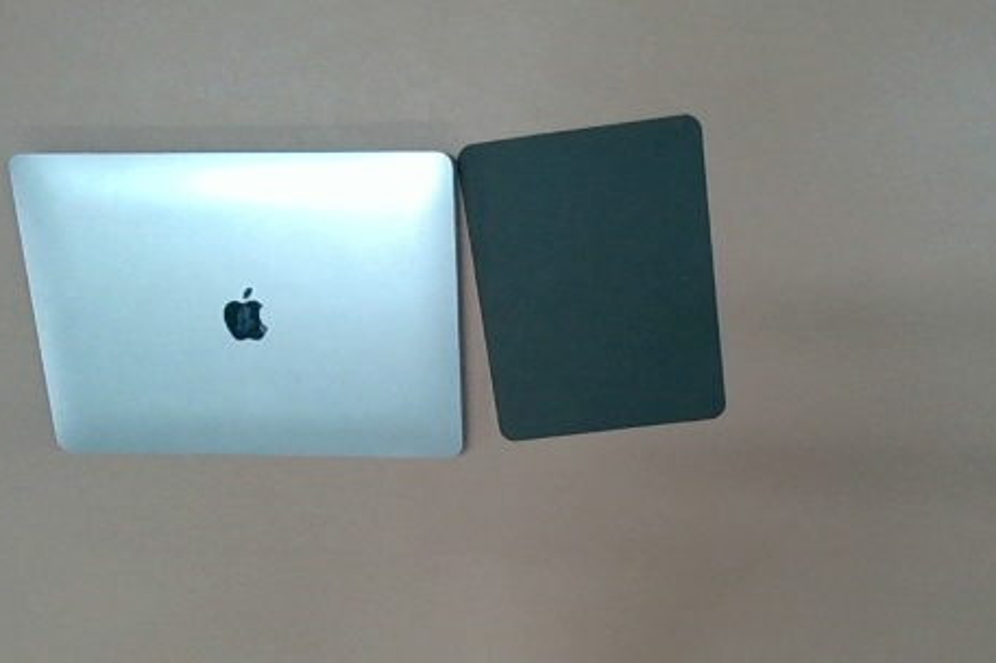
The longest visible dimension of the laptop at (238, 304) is 303 mm.
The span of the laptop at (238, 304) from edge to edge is 211 mm.
